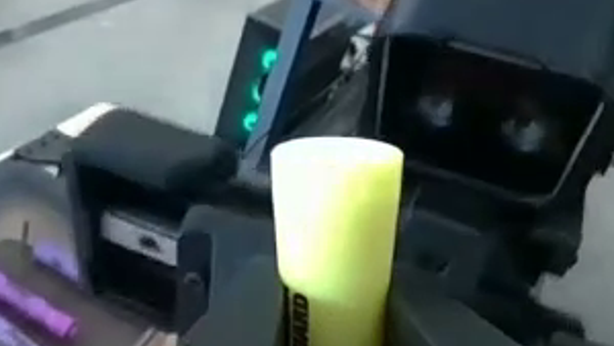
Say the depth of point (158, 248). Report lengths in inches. 6.9 inches
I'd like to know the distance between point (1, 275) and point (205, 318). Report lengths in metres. 0.514 metres
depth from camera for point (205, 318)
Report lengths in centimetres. 8.1 centimetres
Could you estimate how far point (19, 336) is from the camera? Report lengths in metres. 0.475 metres
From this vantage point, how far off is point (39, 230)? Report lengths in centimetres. 58.7 centimetres
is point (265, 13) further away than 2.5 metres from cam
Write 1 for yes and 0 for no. 0
